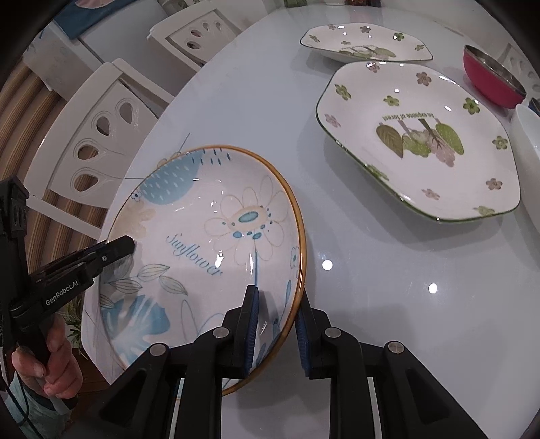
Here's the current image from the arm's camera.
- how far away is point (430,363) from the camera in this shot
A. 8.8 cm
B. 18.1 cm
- A
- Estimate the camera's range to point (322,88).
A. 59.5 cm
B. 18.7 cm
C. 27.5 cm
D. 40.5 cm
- B
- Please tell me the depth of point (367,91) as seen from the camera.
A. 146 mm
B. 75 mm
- A
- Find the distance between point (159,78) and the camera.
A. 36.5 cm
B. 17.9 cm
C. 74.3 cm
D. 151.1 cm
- A
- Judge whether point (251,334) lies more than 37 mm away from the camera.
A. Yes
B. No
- A
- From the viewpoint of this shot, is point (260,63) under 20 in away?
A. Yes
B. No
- A
